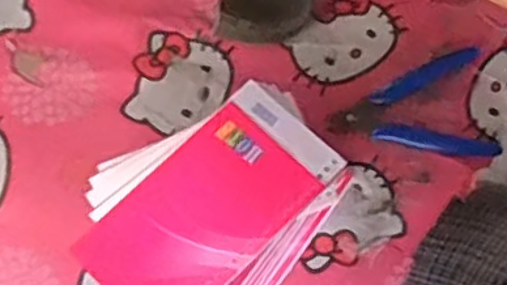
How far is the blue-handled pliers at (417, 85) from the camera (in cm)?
57.0
